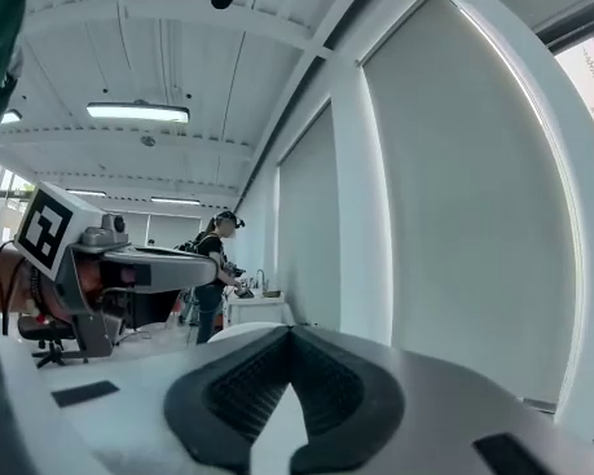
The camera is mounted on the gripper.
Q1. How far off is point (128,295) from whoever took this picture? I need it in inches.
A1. 5.9 inches

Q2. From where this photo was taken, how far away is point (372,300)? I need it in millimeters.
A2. 865 millimeters

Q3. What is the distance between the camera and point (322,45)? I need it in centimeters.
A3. 107.6 centimeters

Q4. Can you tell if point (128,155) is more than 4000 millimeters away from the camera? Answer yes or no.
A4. no

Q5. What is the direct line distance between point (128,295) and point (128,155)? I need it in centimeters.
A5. 355.9 centimeters

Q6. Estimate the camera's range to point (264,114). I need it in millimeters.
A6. 2021 millimeters

